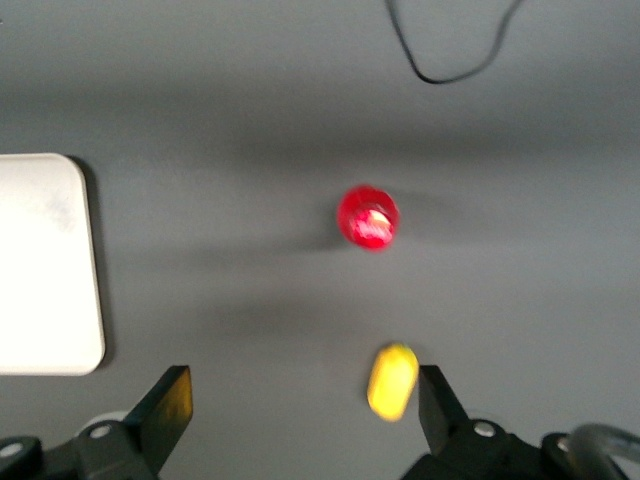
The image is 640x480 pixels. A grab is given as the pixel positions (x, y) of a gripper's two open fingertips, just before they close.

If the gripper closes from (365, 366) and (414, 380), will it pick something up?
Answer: Yes

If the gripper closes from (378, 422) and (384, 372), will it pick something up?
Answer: No

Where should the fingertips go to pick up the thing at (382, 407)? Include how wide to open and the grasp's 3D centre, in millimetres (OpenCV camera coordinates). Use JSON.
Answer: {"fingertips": [[363, 369], [414, 381]], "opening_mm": 60, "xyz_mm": [73, 154, 438]}

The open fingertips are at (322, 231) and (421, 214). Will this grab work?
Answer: Yes

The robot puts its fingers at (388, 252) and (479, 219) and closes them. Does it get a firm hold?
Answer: No

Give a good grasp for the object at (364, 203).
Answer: [[337, 244], [402, 198]]

